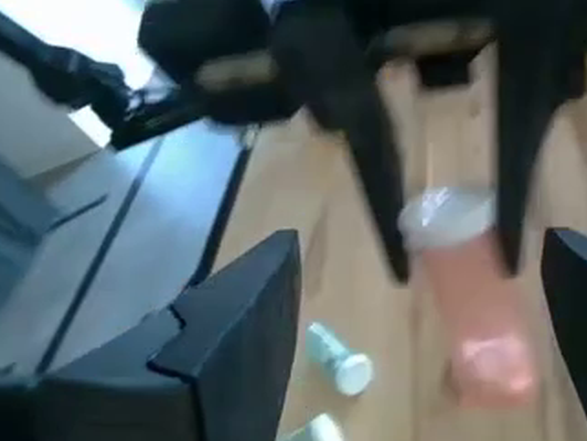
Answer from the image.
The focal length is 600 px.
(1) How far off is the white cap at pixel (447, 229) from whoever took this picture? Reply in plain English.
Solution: Measured from the camera, the white cap at pixel (447, 229) is 17.5 cm away.
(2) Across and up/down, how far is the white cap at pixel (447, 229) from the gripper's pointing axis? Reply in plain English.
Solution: In the end effector's frame, pointing the fingers straight at the white cap at pixel (447, 229) calls for a shift of 1.0 cm right and 2.7 cm down.
